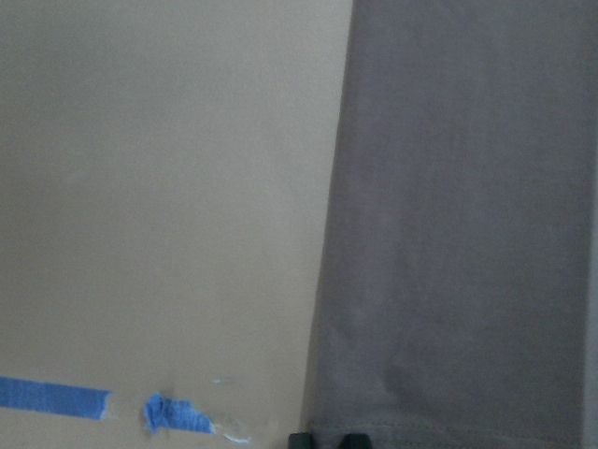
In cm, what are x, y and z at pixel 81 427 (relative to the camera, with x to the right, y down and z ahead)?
(-7.8, 7.2, 15.5)

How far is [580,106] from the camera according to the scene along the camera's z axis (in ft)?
0.59

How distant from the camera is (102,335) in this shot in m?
0.16

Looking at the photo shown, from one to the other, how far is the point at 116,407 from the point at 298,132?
12.2cm

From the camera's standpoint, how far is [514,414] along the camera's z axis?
0.554 feet

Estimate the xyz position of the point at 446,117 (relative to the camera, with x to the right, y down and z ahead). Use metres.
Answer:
(0.059, -0.044, 0.176)

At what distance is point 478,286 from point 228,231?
10.0cm

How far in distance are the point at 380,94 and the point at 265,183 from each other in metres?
0.06

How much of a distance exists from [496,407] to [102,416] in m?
0.15

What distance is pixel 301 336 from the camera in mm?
164

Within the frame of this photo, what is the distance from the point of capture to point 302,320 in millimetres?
165

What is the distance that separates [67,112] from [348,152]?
0.352 feet

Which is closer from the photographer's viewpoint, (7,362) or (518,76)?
(7,362)

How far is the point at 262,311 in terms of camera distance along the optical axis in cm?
16.4

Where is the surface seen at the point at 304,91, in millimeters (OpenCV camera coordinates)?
(2, -54, 172)

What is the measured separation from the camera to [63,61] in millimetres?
164

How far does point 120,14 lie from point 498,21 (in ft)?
0.50

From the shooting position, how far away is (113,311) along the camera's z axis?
159 millimetres

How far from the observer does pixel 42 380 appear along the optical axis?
0.509 ft

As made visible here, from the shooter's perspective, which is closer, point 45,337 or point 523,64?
point 45,337
